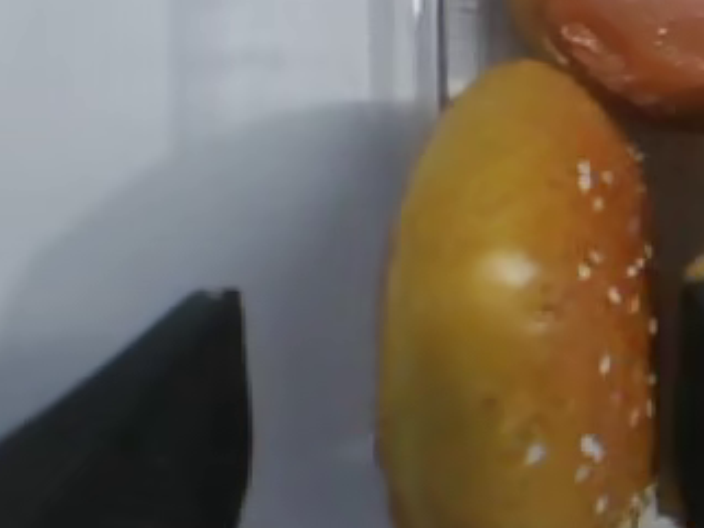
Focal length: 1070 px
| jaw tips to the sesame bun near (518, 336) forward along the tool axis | 2.1 centimeters |
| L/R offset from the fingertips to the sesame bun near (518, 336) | right by 0.8 centimeters |
